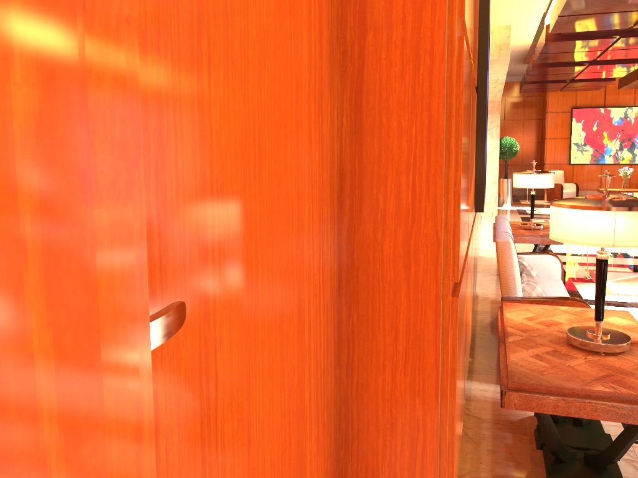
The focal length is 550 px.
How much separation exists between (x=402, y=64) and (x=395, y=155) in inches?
10.6

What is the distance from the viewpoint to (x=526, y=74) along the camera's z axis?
44.7 ft

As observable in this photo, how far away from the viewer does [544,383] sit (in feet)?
7.02

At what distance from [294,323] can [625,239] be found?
1.60 meters

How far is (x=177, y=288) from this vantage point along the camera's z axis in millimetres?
848

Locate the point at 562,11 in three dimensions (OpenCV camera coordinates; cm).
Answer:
(310, -261, 701)

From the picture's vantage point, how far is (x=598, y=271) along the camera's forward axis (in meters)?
2.49

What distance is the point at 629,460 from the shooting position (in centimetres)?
268

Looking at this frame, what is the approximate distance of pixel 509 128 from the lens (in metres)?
19.5

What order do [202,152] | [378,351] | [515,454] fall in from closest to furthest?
[202,152] → [378,351] → [515,454]

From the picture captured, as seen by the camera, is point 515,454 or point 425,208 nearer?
point 425,208

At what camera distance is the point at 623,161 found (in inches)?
654

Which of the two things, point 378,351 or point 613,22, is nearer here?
point 378,351

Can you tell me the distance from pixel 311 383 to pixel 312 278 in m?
0.29

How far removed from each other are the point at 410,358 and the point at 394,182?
551 mm

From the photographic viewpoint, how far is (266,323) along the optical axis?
120cm

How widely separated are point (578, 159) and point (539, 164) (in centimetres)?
245

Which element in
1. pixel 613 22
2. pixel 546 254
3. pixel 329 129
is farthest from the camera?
pixel 613 22

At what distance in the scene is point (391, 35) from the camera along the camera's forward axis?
163cm

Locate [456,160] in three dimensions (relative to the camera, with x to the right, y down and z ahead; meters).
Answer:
(0.42, -0.17, 1.69)

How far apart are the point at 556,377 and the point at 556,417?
2.74 ft

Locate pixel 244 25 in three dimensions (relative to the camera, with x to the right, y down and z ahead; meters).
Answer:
(-0.14, -0.36, 1.05)

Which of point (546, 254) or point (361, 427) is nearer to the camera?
point (361, 427)
